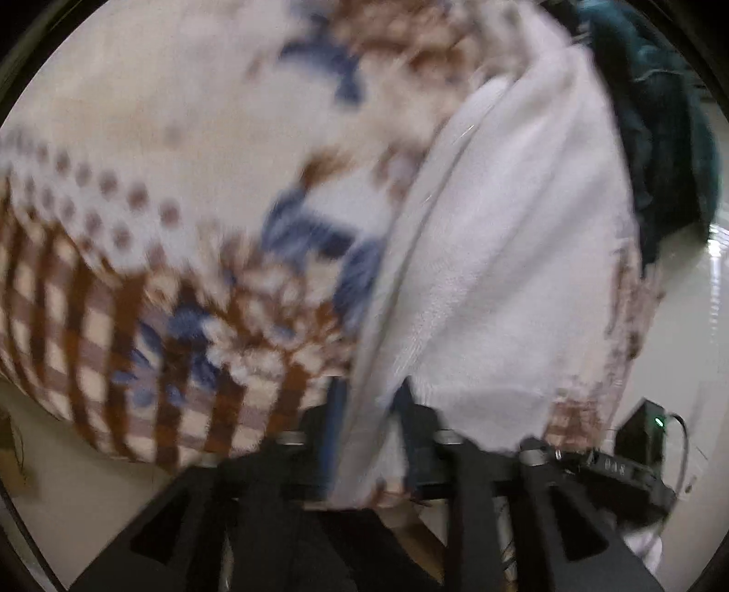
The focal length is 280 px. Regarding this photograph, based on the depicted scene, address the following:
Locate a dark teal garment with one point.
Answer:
[662, 136]

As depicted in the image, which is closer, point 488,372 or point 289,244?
point 289,244

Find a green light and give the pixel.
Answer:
(660, 421)

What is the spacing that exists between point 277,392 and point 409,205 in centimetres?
12.9

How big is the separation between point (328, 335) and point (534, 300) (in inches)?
6.97

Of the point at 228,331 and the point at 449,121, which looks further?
the point at 449,121

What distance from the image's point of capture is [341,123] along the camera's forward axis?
0.448ft

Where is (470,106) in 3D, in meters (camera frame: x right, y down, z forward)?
(0.071, -0.129, 0.149)

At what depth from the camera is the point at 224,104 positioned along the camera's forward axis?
0.352ft

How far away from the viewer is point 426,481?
6.3cm

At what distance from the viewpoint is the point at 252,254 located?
12.8cm

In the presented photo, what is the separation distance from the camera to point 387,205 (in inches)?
6.12

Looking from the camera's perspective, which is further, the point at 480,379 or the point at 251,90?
the point at 480,379

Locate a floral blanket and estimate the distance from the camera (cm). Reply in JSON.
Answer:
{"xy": [180, 172], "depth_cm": 10.6}

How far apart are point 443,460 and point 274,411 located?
105mm

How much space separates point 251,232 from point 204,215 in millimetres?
26

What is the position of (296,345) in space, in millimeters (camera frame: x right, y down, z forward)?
(-36, 26, 144)

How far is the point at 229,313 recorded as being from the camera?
127 mm

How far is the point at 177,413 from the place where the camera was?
11.8 cm

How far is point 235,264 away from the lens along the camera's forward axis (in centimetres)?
12.5

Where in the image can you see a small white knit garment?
[510,255]
